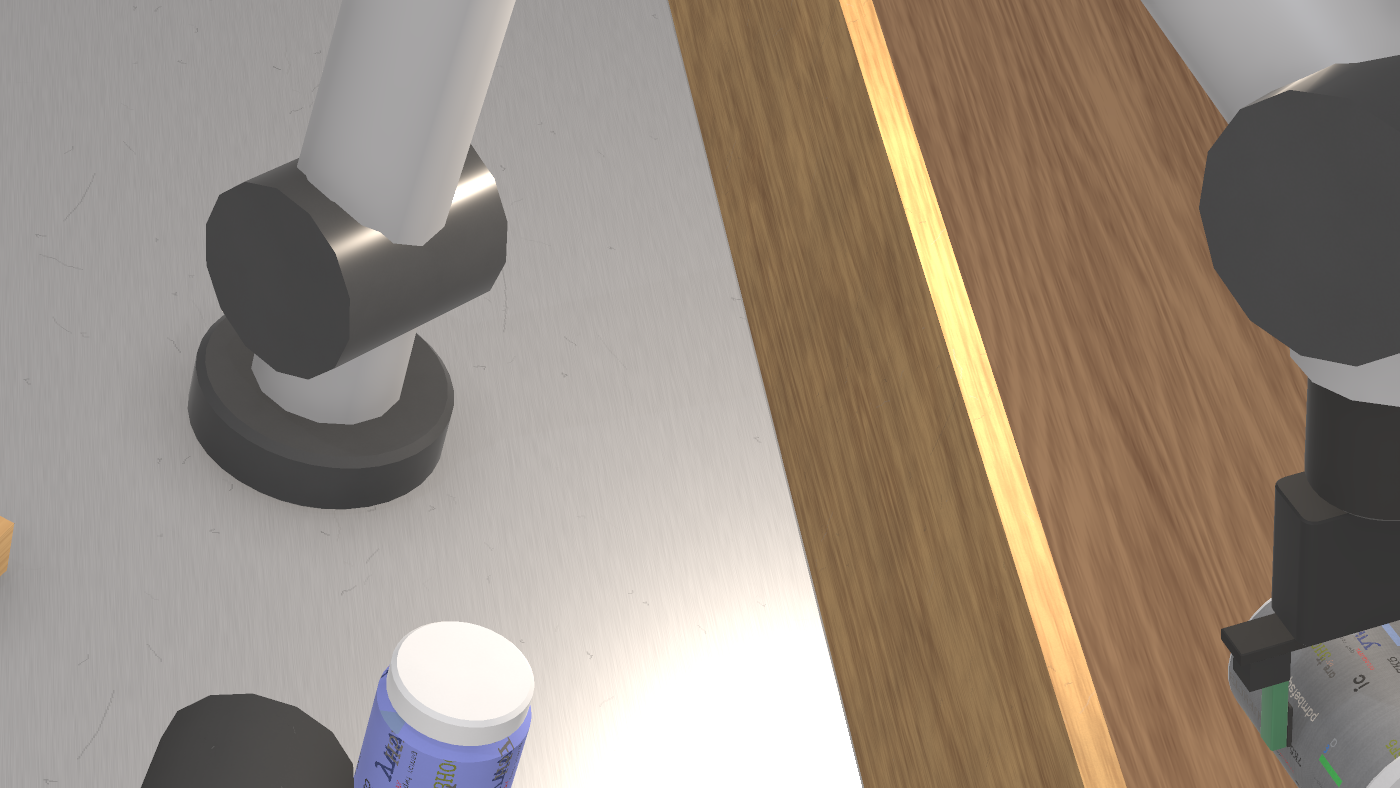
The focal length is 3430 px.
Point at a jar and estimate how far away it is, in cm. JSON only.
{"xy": [448, 711], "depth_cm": 138.0}
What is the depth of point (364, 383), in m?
1.64
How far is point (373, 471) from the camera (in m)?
1.65
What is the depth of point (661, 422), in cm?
177.0
